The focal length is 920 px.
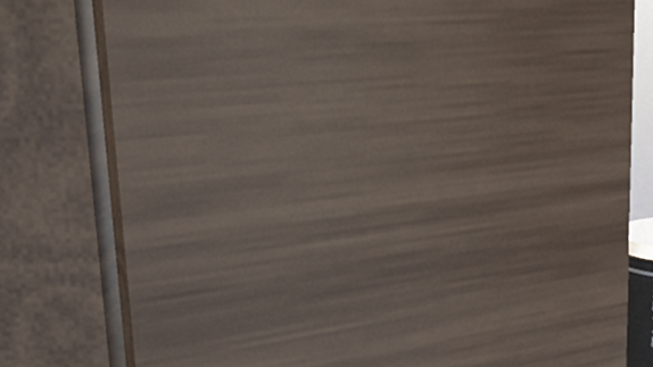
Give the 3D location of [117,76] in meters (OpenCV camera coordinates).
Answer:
(-0.049, -0.025, 0.221)

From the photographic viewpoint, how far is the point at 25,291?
236mm

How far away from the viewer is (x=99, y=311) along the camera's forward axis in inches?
9.25

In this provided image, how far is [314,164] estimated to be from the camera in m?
0.244

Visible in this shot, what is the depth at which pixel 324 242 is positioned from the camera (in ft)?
0.815

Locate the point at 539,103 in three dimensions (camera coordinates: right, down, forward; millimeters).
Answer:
(63, -23, 270)

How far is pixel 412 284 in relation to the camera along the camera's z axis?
261 mm

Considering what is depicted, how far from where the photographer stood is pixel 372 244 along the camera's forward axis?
0.254m

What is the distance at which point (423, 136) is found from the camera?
256 mm

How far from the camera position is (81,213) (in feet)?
0.757

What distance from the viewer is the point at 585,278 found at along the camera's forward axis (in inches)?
11.27
